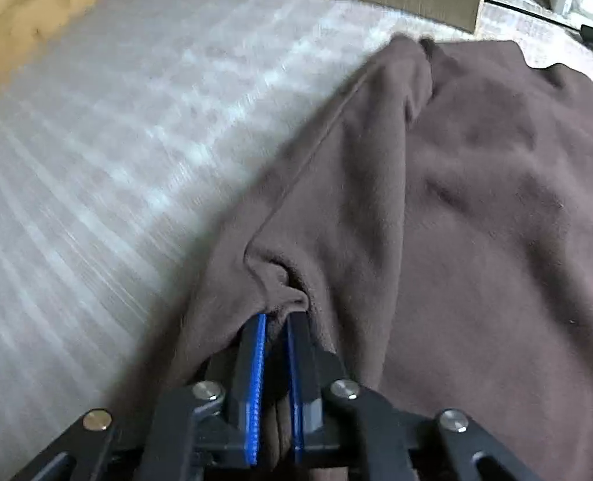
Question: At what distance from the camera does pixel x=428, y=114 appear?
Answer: 18.8 cm

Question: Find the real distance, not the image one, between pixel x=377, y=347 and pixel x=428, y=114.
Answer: 13.4 cm

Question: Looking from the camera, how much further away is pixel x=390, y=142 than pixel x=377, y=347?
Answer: 3.1 cm

